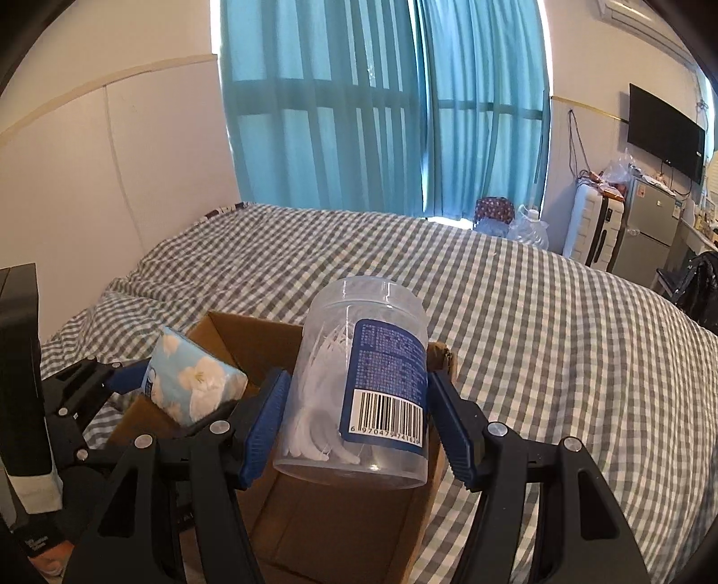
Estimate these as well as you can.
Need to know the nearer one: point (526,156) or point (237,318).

point (237,318)

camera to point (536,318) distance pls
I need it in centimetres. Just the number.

29.4

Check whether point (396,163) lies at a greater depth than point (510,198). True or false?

False

